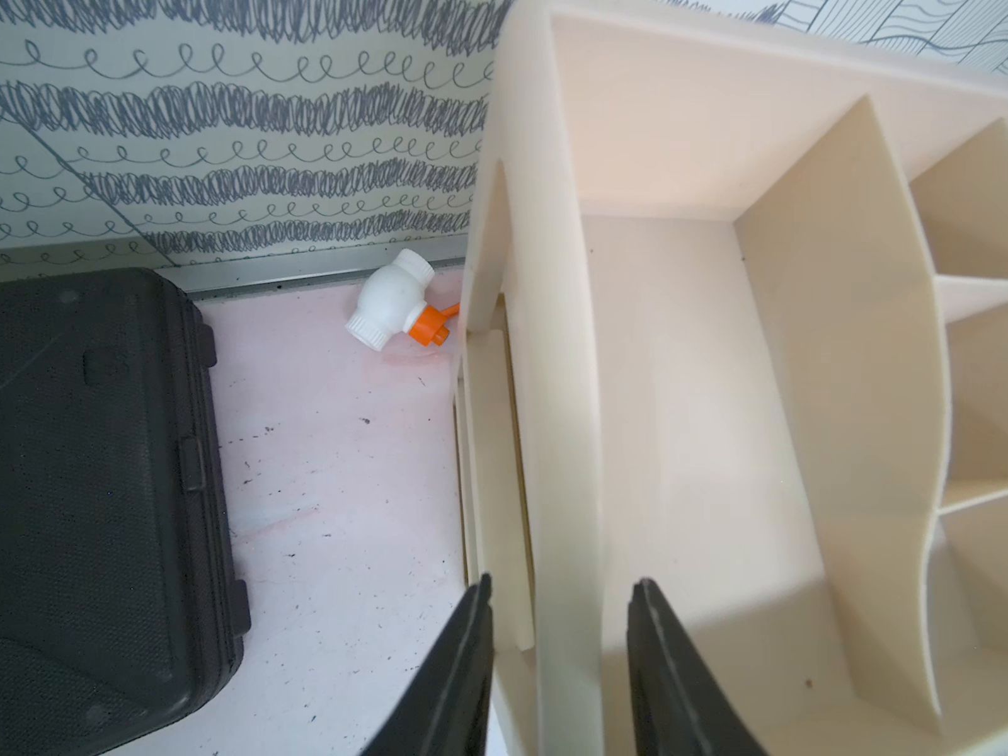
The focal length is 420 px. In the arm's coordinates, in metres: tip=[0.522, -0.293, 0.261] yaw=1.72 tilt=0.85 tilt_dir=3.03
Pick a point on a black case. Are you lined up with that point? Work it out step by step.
Black case: pixel (104, 594)
Going straight down, the gripper lands at: (508, 576)
Offset right in the picture ≈ -0.178 m
Offset up in the picture ≈ -0.012 m
Picture right, in the arm's axes = (cos(yaw), sin(yaw)) = (cos(1.72), sin(1.72)) = (-0.149, 0.989)
Picture up, in the arm's axes = (-sin(yaw), cos(yaw)) = (-0.989, -0.149)
Move = offset right × picture right + offset up × picture up = -0.178 × (-0.149, 0.989) + (-0.012) × (-0.989, -0.149) = (0.038, -0.174) m
New position = tip + move = (0.522, -0.293) + (0.038, -0.174) = (0.560, -0.467) m
Length of the move = √(0.038² + (-0.174)²) = 0.178 m
Lined up (within 0.02 m)? 0.178 ≥ 0.02, so no
